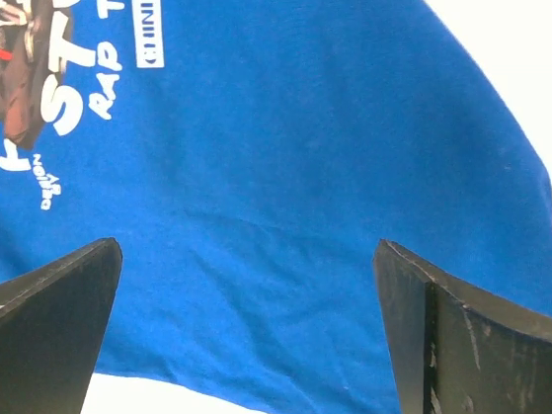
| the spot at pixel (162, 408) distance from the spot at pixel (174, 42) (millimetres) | 223 |
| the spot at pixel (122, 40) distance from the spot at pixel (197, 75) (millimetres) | 43 |
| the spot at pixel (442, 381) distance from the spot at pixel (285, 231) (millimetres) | 130 |
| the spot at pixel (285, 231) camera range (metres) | 0.216 |
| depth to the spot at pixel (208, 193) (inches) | 8.8 |
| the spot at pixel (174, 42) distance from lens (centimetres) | 20.3 |
